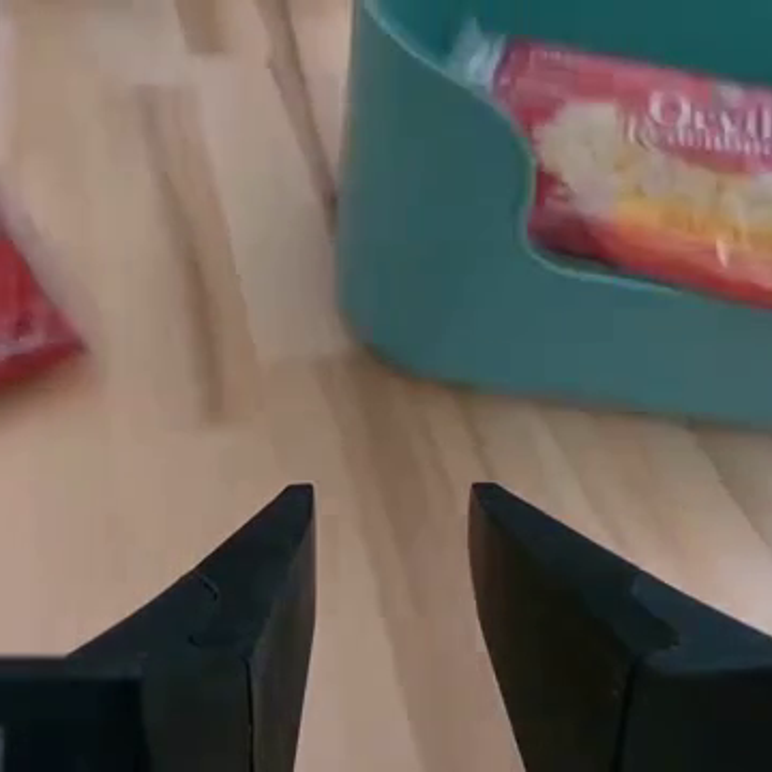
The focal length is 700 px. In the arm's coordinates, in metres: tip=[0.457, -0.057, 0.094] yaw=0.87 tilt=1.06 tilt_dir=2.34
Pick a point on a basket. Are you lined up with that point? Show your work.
Basket: pixel (597, 339)
Going straight down, the gripper lands at: (309, 693)
Offset right in the picture ~ 0.085 m
Offset up in the picture ~ 0.101 m
Picture right, in the arm's axes = (cos(yaw), sin(yaw)) = (cos(0.87), sin(0.87)) = (0.645, 0.764)
Picture up, in the arm's axes = (-sin(yaw), cos(yaw)) = (-0.764, 0.645)
Move = offset right * picture right + offset up * picture up = 0.085 * (0.645, 0.764) + 0.101 * (-0.764, 0.645) = (-0.022, 0.130) m
New position = tip + move = (0.457, -0.057) + (-0.022, 0.130) = (0.435, 0.073) m
Length of the move = sqrt((-0.022)**2 + 0.130**2) = 0.132 m
Lined up (within 0.02 m)? 0.132 >= 0.02, so no
